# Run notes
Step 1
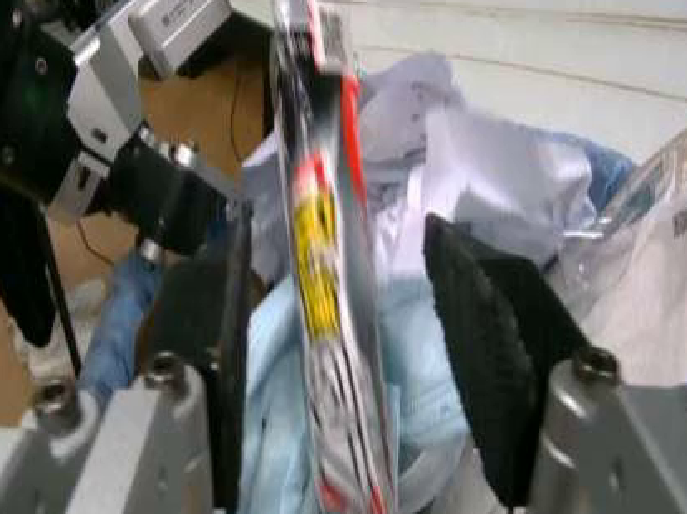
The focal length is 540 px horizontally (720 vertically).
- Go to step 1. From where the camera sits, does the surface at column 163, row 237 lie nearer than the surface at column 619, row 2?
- Yes.
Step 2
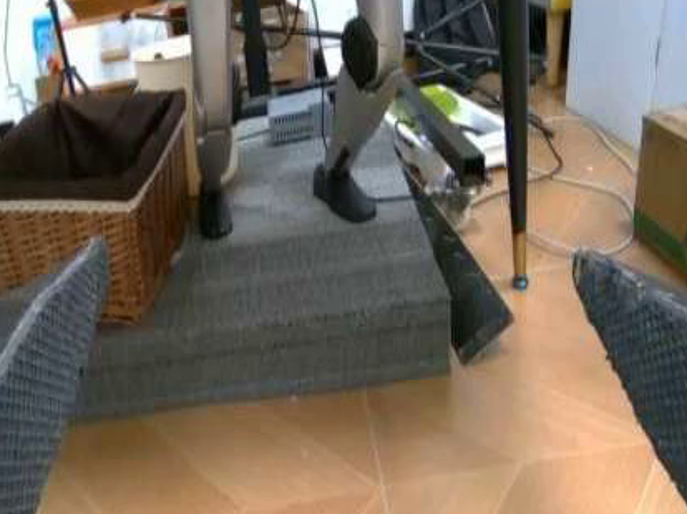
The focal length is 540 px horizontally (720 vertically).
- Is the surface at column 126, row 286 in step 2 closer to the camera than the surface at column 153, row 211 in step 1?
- No.
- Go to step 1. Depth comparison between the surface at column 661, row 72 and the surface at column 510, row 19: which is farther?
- The surface at column 510, row 19.
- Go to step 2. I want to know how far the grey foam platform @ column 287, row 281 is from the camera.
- About 99 cm.
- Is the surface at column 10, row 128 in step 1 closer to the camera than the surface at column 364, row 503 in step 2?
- Yes.
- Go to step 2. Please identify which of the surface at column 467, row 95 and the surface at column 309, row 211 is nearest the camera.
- The surface at column 309, row 211.
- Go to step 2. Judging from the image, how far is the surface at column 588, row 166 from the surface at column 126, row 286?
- About 123 cm.
